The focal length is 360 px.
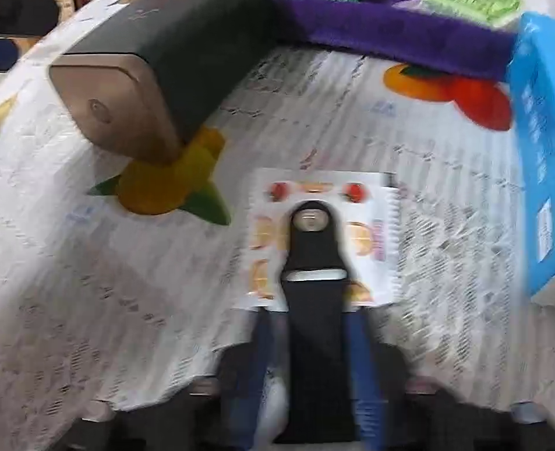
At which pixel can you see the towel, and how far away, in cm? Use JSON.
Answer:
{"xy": [392, 23], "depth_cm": 18.6}

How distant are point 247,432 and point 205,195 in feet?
0.387

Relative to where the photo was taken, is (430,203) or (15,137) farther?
(15,137)

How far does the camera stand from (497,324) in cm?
11.4

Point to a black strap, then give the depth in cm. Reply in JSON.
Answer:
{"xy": [317, 296], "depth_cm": 12.8}

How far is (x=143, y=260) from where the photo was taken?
0.492 feet

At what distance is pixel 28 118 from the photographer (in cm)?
23.6

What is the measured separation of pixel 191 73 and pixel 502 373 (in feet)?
0.618

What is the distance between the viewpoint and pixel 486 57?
0.178 meters

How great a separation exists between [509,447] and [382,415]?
29 millimetres

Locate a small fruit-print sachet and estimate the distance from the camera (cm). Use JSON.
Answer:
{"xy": [379, 232], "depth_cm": 14.4}

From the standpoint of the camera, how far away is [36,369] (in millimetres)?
126

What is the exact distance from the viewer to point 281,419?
0.356ft

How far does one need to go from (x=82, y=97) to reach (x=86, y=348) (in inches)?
4.90

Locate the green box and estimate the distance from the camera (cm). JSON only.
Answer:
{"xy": [176, 52], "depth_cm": 14.8}

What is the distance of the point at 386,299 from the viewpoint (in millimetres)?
127

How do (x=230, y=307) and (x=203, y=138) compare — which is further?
(x=203, y=138)

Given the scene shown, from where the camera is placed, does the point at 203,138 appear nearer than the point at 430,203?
No

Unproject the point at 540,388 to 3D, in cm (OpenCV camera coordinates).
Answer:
(9.6, 6.1, 9.6)

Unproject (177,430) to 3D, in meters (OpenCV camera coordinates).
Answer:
(-0.021, 0.041, 0.063)

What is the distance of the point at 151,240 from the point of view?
155 mm
